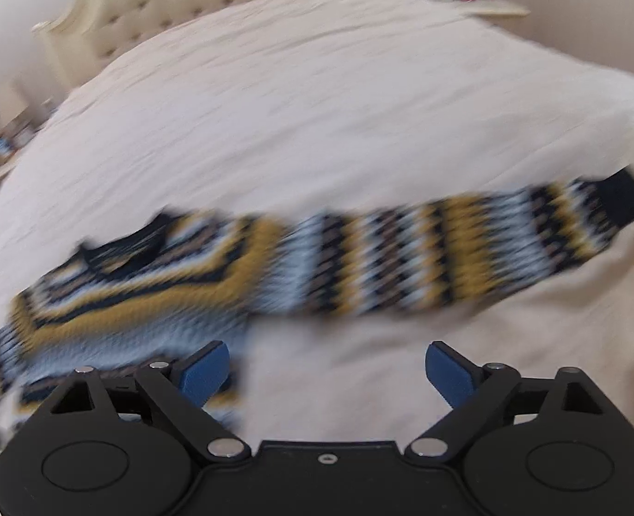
Question: How far is the tufted headboard at (215, 4) away from the surface at (523, 411) (cm)?
Answer: 165.0 cm

Question: In this picture, how far from the camera is the surface at (252, 329) (cm)?
Answer: 30.3 cm

Question: Which of the surface at (296, 30) or the surface at (538, 30) is the shorter distance from the camera?
Answer: the surface at (296, 30)

Question: How much distance lies between the surface at (562, 343) and the surface at (538, 30), point to point (cm)?
Answer: 182.1 cm

Question: In terms of distance to the camera, which is greater: the tufted headboard at (215, 4) or the surface at (353, 257)?
Answer: the tufted headboard at (215, 4)

